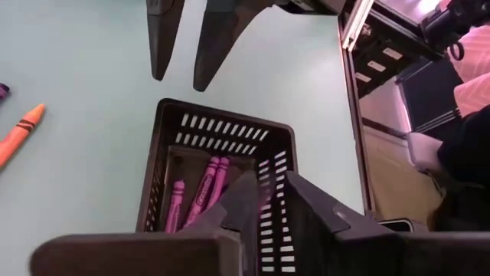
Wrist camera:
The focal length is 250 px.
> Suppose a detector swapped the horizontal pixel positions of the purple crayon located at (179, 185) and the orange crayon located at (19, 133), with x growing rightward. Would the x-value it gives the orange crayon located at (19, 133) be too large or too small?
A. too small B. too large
B
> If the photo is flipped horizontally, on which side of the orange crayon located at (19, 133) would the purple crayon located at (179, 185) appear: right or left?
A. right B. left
B
